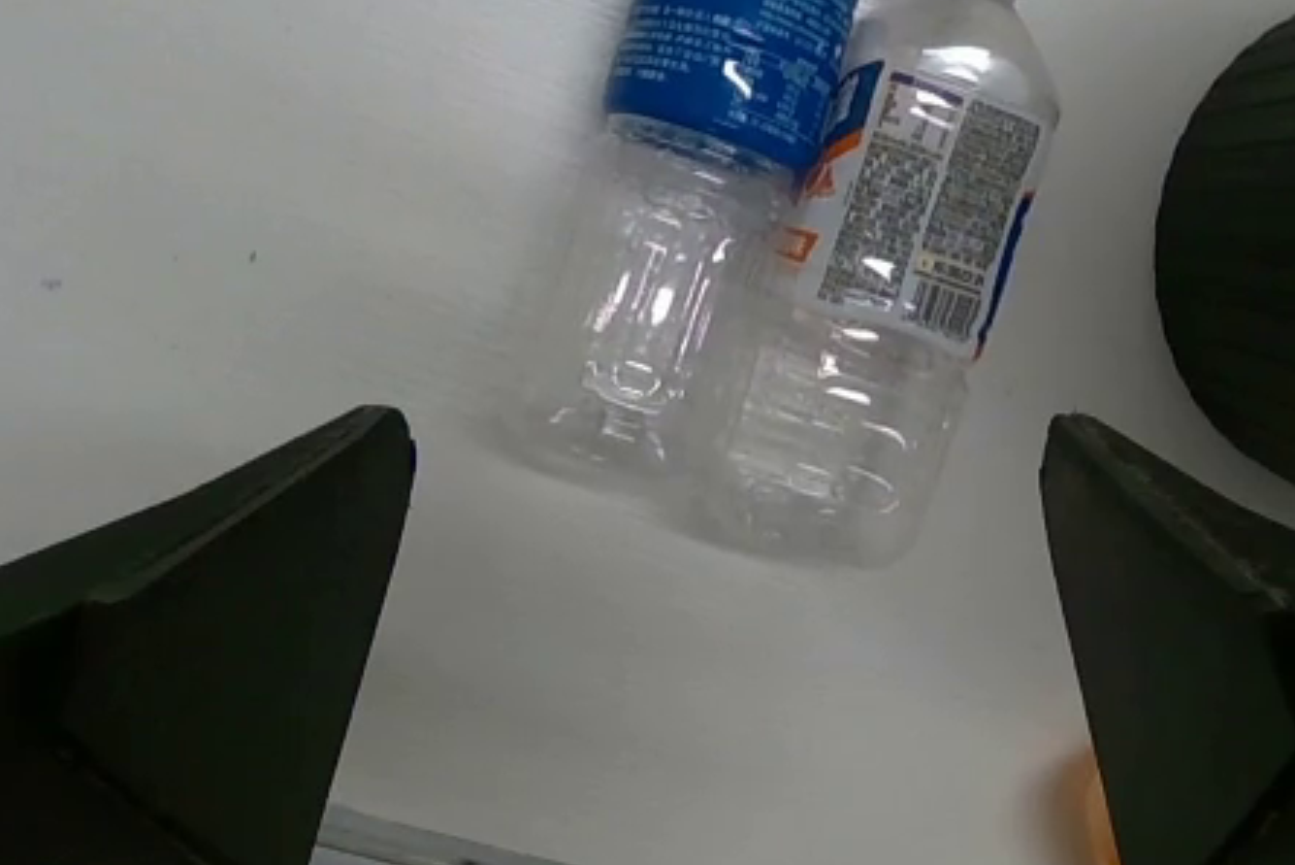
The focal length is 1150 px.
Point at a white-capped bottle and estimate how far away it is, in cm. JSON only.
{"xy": [836, 382], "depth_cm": 38.2}
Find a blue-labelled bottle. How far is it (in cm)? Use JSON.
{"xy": [728, 62], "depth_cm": 30.2}
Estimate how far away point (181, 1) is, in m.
0.333
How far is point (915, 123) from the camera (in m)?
0.315
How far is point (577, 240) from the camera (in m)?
0.361
